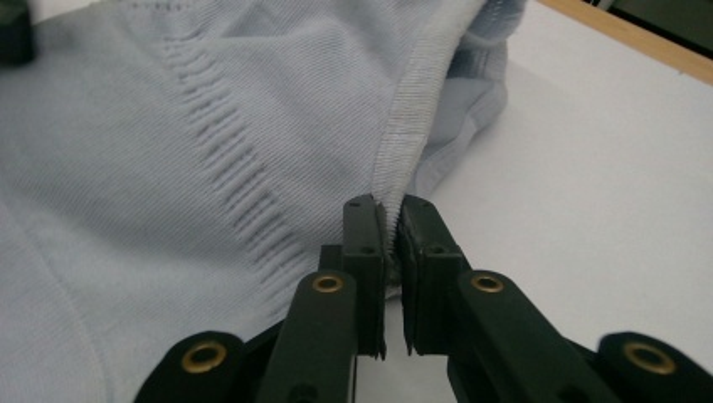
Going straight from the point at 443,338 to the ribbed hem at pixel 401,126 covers 69 millimetres.
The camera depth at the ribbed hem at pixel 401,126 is 122 millimetres.
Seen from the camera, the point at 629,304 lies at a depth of 154 millimetres.
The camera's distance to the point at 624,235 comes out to 175 millimetres.
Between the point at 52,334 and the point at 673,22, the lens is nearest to the point at 52,334.
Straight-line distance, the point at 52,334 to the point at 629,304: 205 millimetres.
